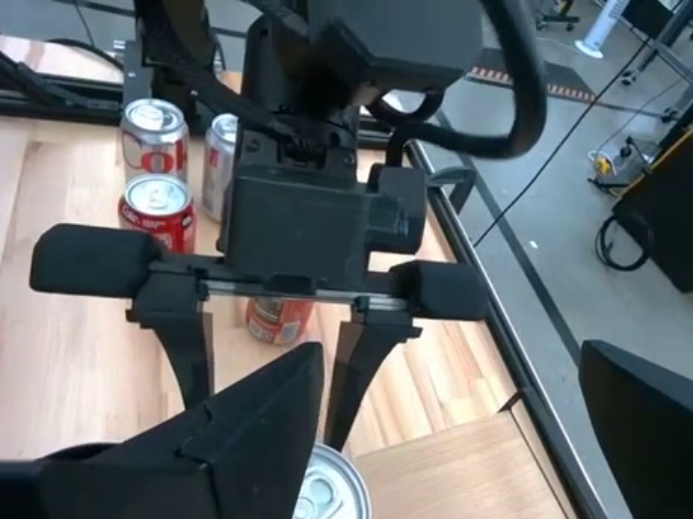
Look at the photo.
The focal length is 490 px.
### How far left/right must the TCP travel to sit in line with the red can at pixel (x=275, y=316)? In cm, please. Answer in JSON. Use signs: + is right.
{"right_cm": -14.5}

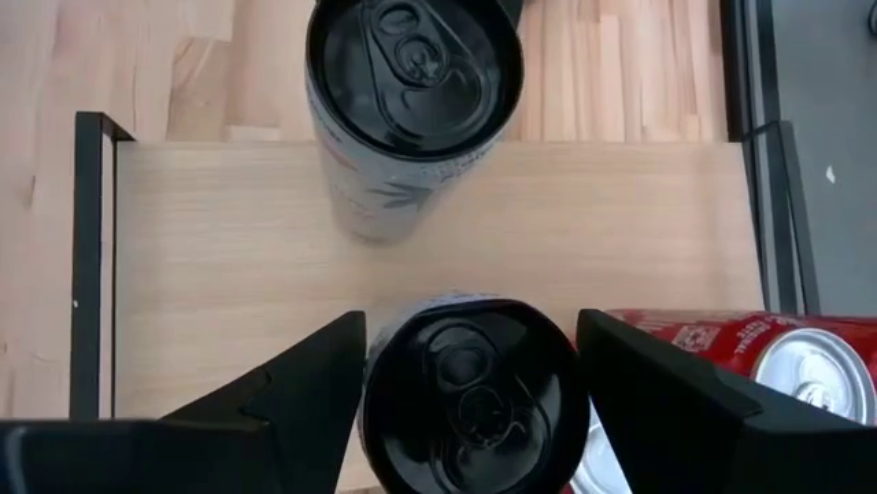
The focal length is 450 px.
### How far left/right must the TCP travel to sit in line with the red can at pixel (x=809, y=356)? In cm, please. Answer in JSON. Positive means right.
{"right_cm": 12.4}

